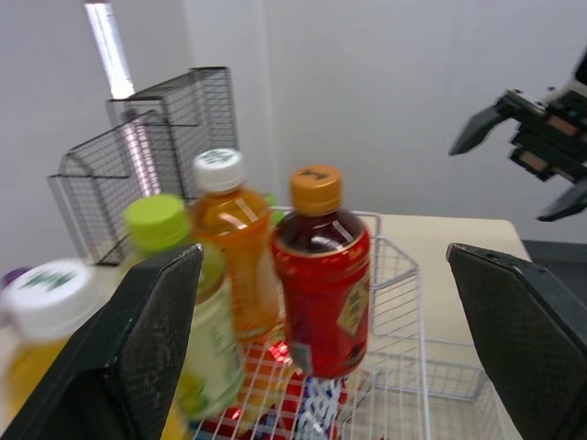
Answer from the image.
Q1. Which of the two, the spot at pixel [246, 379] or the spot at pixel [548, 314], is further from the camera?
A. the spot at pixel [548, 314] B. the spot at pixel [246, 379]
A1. B

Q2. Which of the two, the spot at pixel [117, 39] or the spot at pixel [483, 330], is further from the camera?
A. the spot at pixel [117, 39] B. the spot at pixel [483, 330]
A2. A

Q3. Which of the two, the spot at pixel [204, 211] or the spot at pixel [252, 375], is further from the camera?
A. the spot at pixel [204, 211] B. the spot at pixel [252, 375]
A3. B

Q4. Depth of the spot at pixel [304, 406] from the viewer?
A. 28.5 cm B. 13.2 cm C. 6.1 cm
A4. A

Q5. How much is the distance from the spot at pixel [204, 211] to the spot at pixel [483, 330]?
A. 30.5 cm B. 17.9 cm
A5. B

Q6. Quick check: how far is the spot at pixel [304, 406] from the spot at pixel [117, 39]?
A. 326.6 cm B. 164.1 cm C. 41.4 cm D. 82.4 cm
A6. D

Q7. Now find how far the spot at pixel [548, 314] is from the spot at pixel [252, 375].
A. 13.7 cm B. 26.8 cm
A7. B

